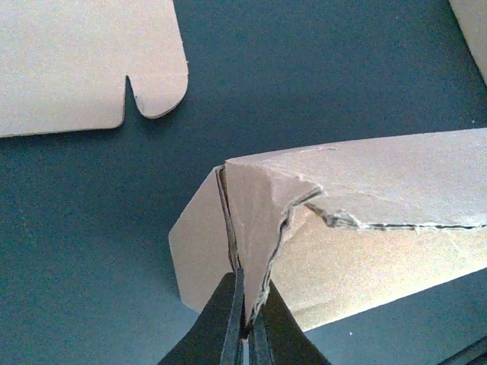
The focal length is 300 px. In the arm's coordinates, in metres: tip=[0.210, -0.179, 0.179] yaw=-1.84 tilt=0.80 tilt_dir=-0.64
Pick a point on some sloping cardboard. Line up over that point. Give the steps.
Sloping cardboard: at (70, 52)
Spot straight below the gripper: (176, 277)
Gap right in the image ≈ -0.111 m
Gap up in the image ≈ 0.196 m
Image right, in the arm's axes = (cos(yaw), sin(yaw)) = (cos(-1.84), sin(-1.84)) = (-0.266, -0.964)
Image up, in the arm's axes = (-sin(yaw), cos(yaw)) = (0.964, -0.266)
Move = gap right × image right + gap up × image up = -0.111 × (-0.266, -0.964) + 0.196 × (0.964, -0.266) = (0.218, 0.055) m
New position = tip + move = (0.210, -0.179) + (0.218, 0.055) = (0.428, -0.124) m
Length of the move = √(0.218² + 0.055²) = 0.225 m
Already lined up (within 0.02 m)? 0.225 ≥ 0.02, so no
